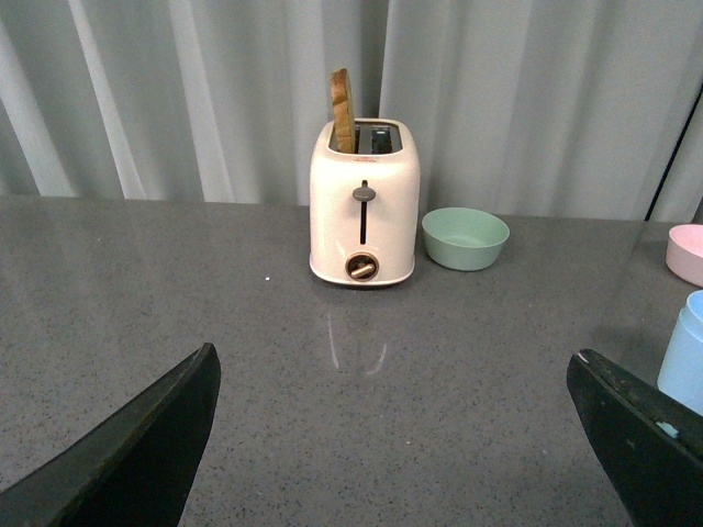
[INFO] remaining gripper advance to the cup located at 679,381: 21.0 cm
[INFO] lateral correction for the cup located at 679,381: Right
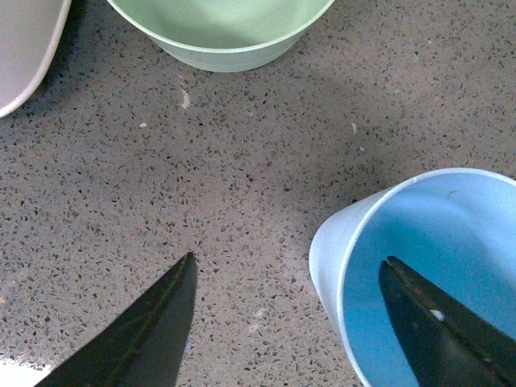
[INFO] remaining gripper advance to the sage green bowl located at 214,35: 12.2 cm
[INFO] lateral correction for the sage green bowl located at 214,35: Left
